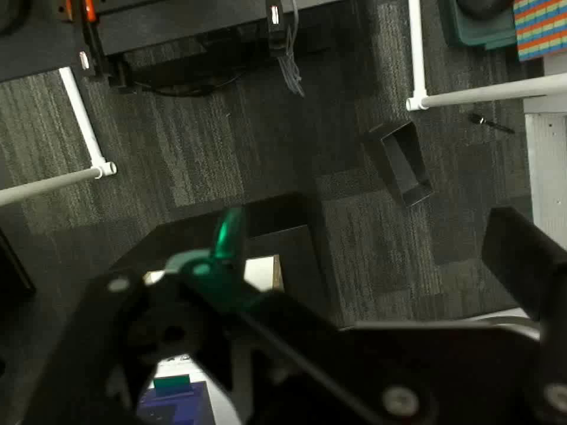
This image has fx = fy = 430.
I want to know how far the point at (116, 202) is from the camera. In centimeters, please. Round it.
135
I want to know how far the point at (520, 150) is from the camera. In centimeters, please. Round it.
136
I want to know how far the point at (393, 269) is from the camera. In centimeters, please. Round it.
141
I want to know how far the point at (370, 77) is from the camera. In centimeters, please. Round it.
130
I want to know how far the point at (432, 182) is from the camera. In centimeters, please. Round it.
137
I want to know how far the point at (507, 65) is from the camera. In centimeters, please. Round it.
130
